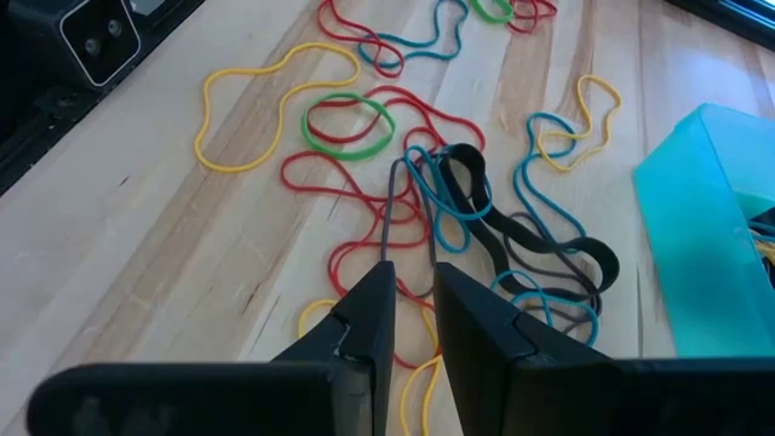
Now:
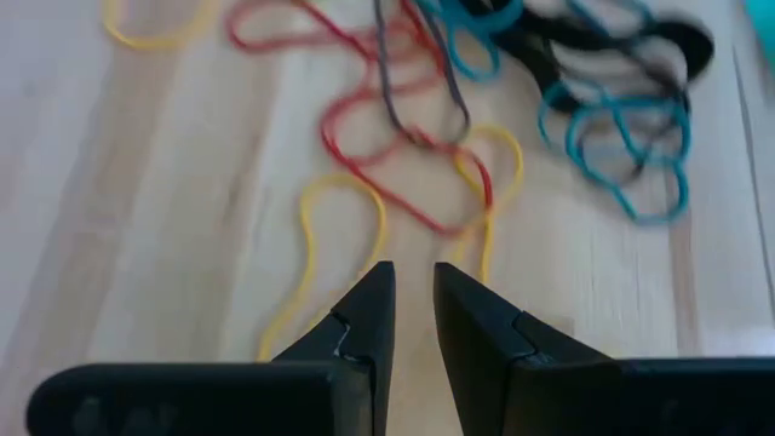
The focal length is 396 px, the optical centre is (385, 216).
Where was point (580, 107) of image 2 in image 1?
[522, 290]
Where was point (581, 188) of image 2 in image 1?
hidden
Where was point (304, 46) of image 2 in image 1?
[332, 196]
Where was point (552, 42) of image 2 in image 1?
[510, 239]
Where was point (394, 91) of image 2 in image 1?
[388, 245]
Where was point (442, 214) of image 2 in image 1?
[404, 350]
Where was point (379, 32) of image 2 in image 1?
[388, 199]
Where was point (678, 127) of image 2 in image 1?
[589, 322]
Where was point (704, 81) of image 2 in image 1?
[613, 291]
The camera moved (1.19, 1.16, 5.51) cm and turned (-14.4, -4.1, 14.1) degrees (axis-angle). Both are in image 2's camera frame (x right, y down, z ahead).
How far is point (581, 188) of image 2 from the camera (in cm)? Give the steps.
In image 1: hidden, so can't triangulate
Depth by eye ≈ 17.1 cm
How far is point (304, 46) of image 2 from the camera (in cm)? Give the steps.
In image 1: (332, 196)
Lens distortion: small
Without the rotation = (332, 196) rotated by (14.4, 4.1, -14.1) degrees = (343, 105)
Shift in y = 105 - 46 = 59 px
Pixels from centre = 105 - 216 = -111 px
Depth = (focal length * move down - pixels from centre * move ahead) / shift = (396 * 1.16 - (-111) * 5.51) / 59 = (459.36 - (-611.61)) / 59 = 1070.97 / 59 = 18.2 cm
